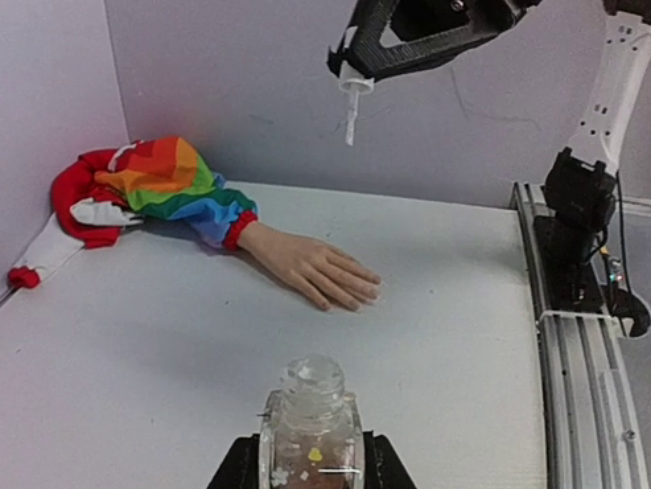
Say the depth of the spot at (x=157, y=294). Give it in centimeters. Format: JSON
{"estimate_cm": 55.5}

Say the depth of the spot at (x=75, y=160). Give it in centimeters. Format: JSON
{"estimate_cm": 71.2}

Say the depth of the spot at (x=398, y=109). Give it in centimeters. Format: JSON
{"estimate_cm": 68.9}

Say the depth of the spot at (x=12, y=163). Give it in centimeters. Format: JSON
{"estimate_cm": 57.2}

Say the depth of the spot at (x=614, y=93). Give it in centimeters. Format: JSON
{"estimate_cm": 41.5}

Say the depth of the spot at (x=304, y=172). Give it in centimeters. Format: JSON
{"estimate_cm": 79.8}

